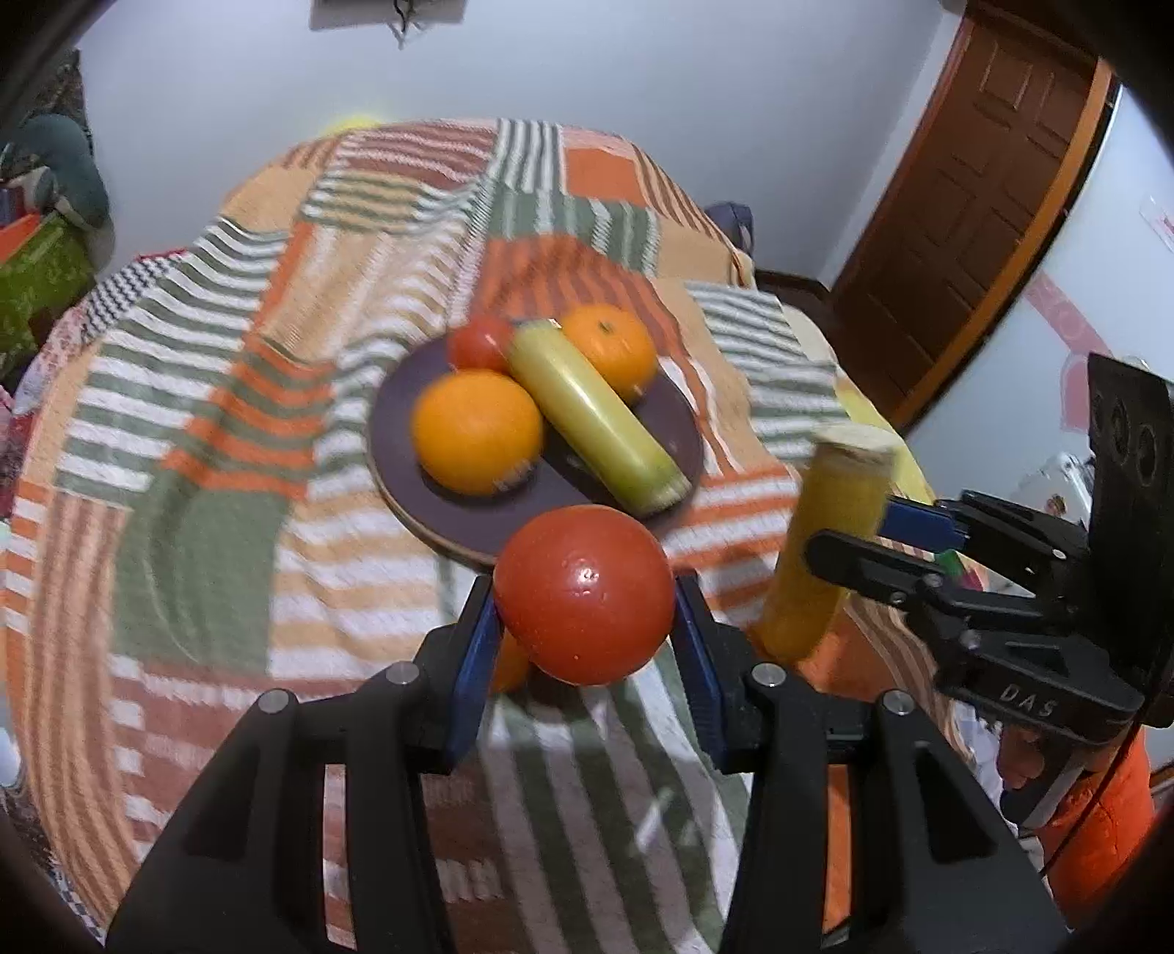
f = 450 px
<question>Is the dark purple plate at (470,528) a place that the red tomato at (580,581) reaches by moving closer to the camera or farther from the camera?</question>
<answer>farther</answer>
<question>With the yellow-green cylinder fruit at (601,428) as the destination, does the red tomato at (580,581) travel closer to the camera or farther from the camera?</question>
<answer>farther</answer>
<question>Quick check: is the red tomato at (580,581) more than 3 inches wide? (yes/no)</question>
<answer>no</answer>
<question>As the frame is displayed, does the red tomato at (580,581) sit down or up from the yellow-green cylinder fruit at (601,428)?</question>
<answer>down</answer>
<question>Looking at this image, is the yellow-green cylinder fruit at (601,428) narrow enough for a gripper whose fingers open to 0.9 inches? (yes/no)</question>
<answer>no</answer>
